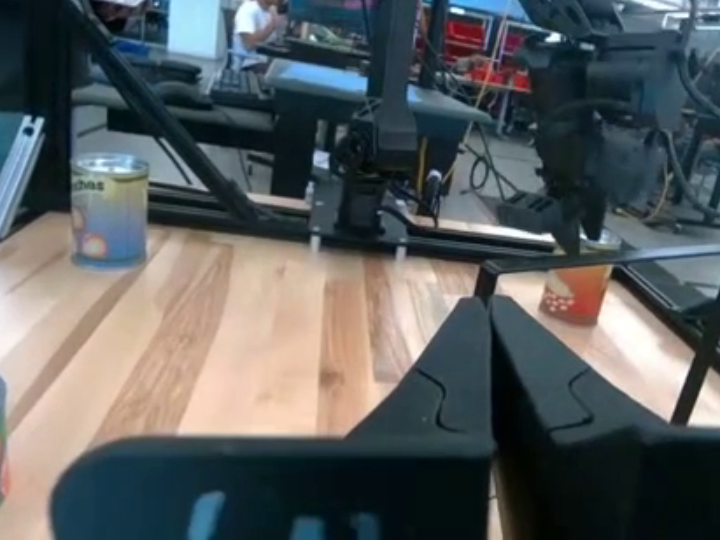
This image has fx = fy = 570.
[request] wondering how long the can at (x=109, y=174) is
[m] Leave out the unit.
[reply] 0.111
